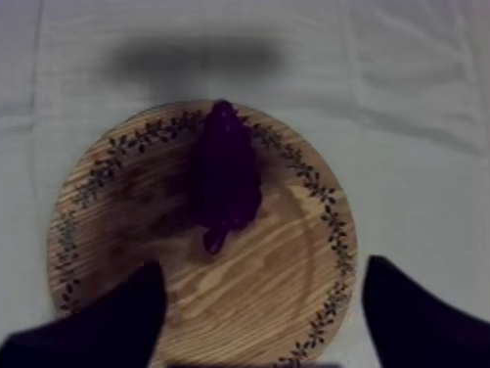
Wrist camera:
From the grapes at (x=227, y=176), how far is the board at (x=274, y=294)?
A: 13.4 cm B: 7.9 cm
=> A
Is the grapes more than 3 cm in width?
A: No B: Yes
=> B
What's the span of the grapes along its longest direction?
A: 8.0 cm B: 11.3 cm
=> B
